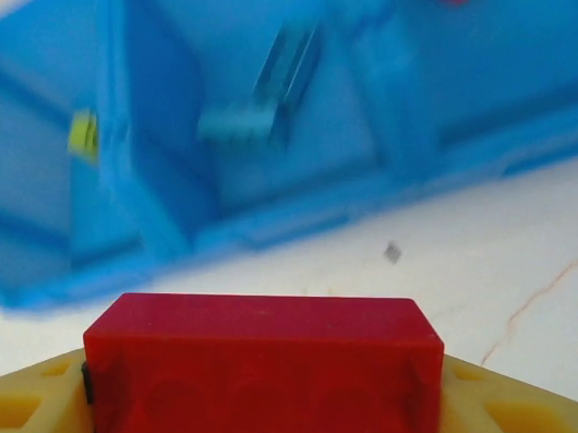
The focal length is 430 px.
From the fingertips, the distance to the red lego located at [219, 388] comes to 23 mm.
